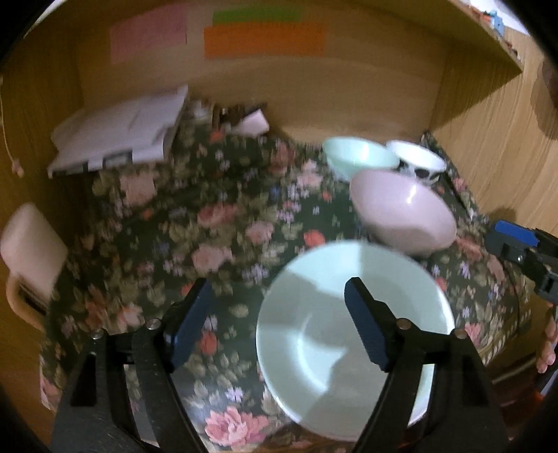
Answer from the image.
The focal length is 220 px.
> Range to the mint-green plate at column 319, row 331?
7.1 inches
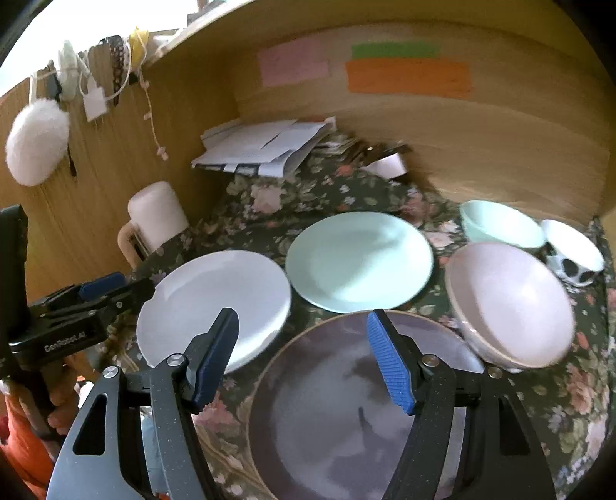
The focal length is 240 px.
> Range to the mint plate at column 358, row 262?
11.7 inches
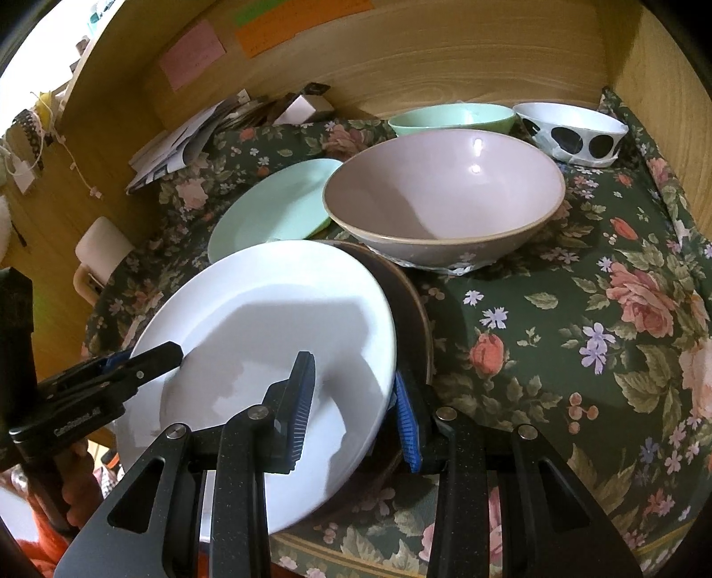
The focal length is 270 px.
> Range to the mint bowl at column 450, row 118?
11.1 inches
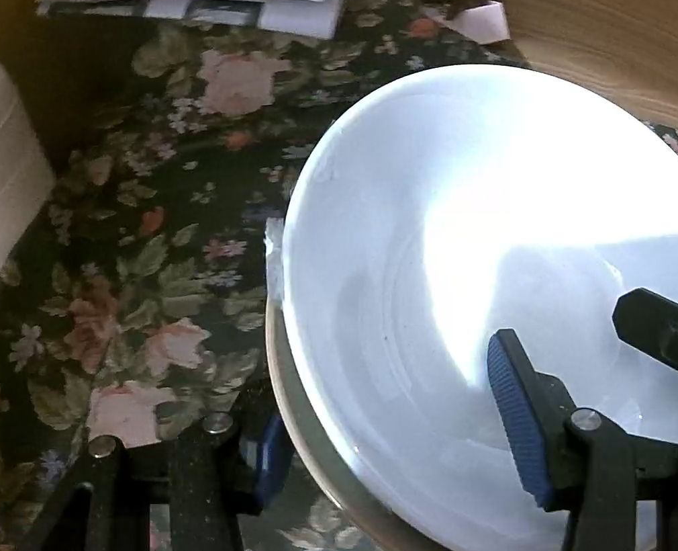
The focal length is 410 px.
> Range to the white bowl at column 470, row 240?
5.2 inches
